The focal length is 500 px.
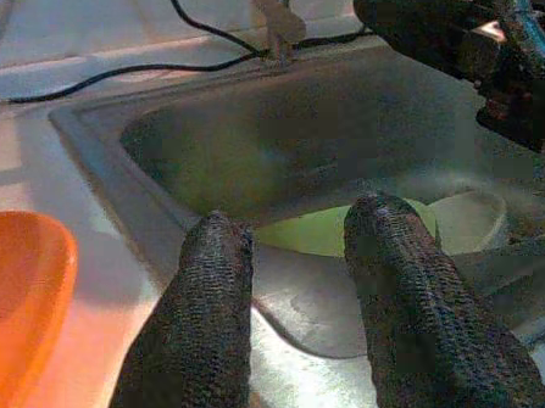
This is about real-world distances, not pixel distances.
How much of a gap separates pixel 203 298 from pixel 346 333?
0.10 m

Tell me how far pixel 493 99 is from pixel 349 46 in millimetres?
458

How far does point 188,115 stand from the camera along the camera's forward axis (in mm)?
468

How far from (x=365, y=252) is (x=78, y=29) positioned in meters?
0.49

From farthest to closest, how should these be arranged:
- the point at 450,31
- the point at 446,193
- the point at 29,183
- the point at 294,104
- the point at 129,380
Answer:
the point at 446,193
the point at 294,104
the point at 29,183
the point at 450,31
the point at 129,380

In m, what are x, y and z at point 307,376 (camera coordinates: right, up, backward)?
(0.010, -0.048, -0.139)

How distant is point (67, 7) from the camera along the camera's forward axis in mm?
479

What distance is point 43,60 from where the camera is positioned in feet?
1.60

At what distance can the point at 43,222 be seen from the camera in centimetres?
19.9

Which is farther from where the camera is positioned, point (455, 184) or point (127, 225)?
point (455, 184)

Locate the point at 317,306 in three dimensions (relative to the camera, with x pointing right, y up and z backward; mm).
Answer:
(15, -35, -170)

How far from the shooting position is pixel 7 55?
0.47 meters

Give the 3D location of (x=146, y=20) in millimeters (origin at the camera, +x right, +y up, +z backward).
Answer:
(-134, 197, -524)

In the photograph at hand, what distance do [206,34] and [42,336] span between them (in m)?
0.47

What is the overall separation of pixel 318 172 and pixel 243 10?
210 mm

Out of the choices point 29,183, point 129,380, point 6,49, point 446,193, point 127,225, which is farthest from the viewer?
point 446,193

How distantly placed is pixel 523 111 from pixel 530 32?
7.9 centimetres

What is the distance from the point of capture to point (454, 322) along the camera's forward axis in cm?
6.4

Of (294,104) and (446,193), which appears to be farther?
(446,193)

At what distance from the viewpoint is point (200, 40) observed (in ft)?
1.80

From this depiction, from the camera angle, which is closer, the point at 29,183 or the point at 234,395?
the point at 234,395

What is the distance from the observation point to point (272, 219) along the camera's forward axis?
55.0 centimetres

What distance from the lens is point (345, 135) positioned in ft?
1.93
